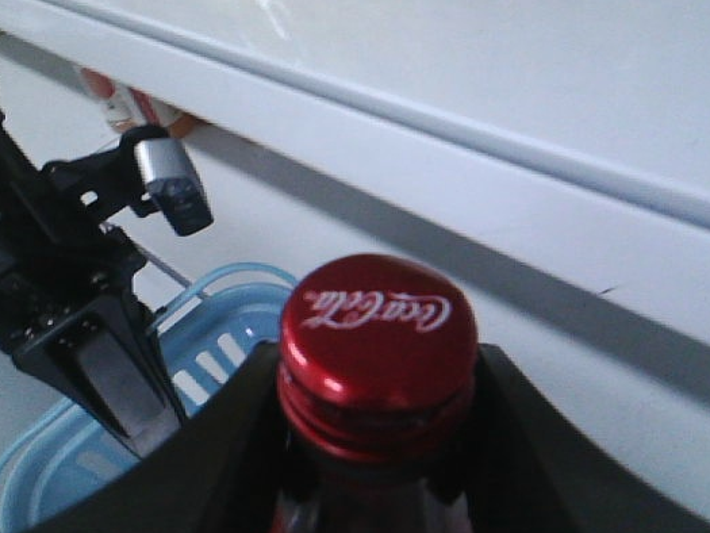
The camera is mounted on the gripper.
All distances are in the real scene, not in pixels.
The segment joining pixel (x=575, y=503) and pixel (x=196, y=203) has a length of 0.30 metres.
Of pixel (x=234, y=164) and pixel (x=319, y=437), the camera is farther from pixel (x=234, y=164).
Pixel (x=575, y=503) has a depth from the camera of 0.07 metres.
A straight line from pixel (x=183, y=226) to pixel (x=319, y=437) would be 0.28 metres long.
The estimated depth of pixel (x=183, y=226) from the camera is 0.36 metres.
